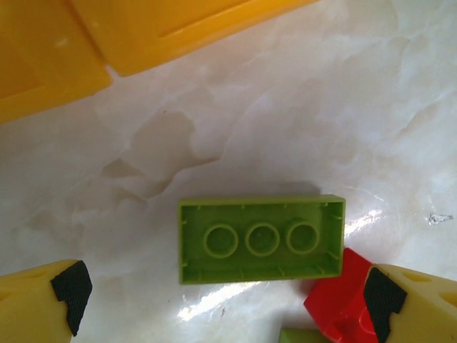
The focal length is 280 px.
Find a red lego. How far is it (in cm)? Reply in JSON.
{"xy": [335, 305], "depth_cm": 10.8}
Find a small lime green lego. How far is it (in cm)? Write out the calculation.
Pixel: (248, 239)
Opposite edges: (180, 241), (342, 237)
Span in the image = sqrt((342 - 180)**2 + (241 - 237)**2) = 162 px
True span ~ 6.4 cm
Depth = focal length * true span / span in the image = 280 * 6.4 / 162 = 11.1 cm
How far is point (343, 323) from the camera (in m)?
0.107
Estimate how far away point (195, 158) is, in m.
0.114
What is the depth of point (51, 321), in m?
0.076
